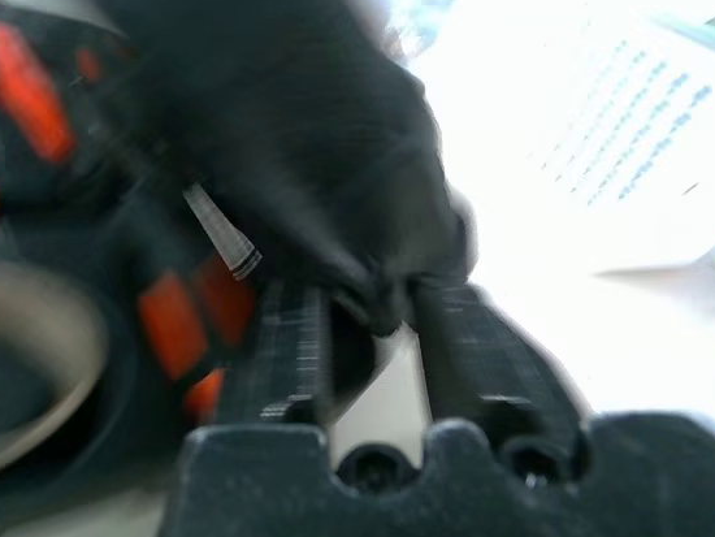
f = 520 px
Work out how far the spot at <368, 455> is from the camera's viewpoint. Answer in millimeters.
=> 67 millimeters
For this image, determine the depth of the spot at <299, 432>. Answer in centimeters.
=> 6.4 centimeters
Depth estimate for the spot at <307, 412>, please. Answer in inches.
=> 2.7 inches
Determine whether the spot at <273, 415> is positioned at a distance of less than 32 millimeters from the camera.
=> Nope
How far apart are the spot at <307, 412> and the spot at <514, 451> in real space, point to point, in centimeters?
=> 2.7 centimeters
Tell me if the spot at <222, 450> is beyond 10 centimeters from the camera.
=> Nope
